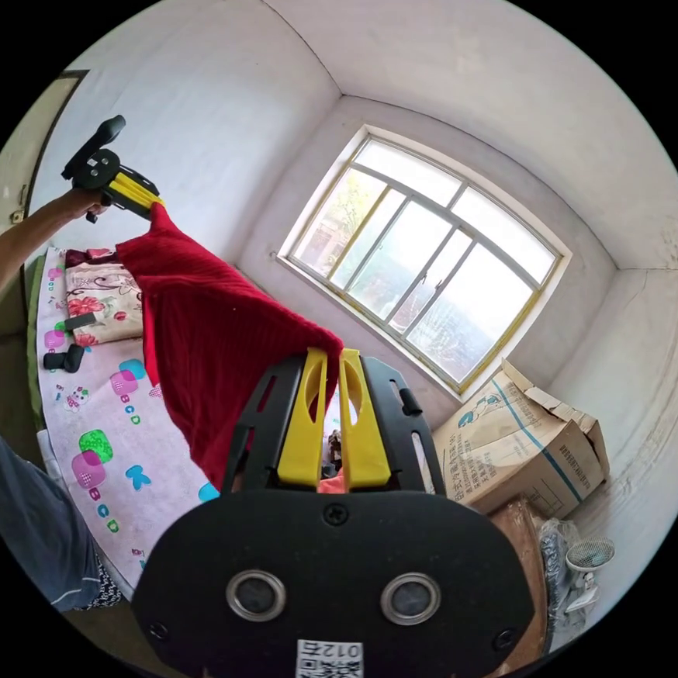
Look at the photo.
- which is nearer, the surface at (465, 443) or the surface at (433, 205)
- The surface at (465, 443).
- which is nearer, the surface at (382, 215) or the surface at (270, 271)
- The surface at (382, 215).
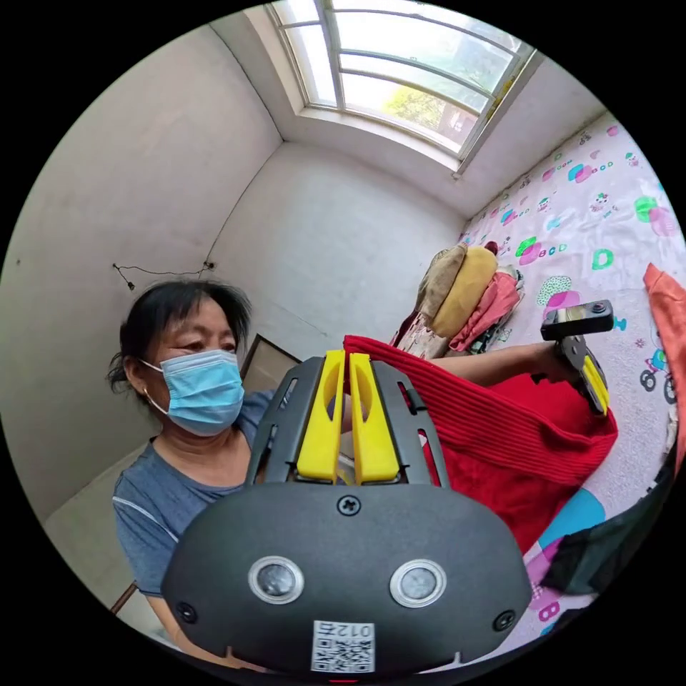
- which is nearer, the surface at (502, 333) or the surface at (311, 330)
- The surface at (502, 333).
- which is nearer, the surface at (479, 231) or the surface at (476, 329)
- The surface at (476, 329).
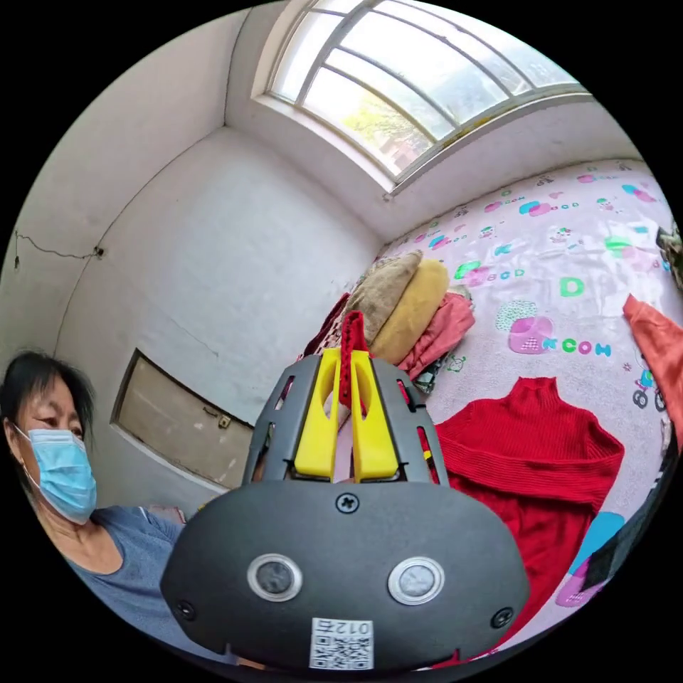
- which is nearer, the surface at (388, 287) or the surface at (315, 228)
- The surface at (388, 287).
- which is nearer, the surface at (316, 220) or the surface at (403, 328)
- The surface at (403, 328).
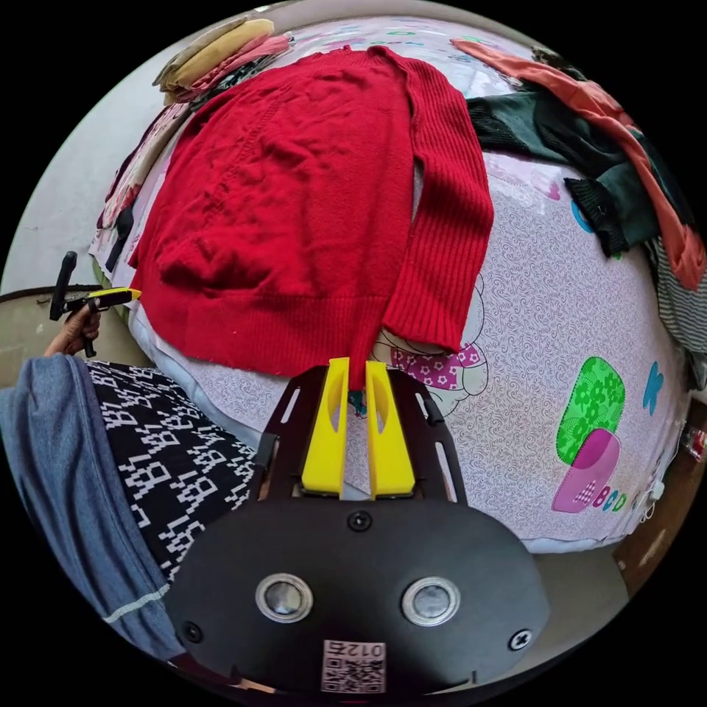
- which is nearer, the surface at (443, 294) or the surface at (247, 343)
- The surface at (443, 294).
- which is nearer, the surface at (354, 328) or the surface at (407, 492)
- The surface at (407, 492).
